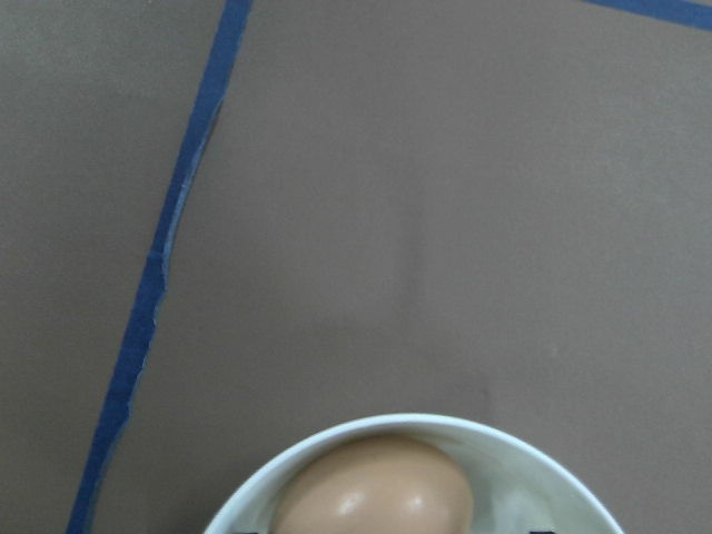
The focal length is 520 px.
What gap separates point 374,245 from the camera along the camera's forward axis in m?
0.186

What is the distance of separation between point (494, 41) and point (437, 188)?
0.201 ft

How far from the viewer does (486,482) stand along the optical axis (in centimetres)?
16.3

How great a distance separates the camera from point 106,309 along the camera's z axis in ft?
0.596

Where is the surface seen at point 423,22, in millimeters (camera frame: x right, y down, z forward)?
(25, -94, 196)

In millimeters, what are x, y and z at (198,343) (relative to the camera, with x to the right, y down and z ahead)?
(-55, 26, 181)

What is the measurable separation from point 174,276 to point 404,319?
0.272ft

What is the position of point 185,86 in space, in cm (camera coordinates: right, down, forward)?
(-6.4, -6.8, 19.2)

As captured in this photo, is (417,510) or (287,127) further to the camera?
(287,127)

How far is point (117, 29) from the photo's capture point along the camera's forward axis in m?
0.195

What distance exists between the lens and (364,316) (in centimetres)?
18.2

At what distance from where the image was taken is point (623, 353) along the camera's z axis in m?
0.181

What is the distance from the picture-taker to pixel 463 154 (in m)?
0.190

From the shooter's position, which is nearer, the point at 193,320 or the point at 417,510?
the point at 417,510

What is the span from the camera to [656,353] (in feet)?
0.594

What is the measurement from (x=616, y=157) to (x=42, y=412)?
0.731 feet

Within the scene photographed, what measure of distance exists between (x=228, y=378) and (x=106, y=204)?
0.077 m

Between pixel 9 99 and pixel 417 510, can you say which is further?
pixel 9 99

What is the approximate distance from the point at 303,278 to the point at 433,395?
0.061 meters

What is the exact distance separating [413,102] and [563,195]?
0.065 meters

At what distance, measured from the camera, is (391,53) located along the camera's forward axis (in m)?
0.194
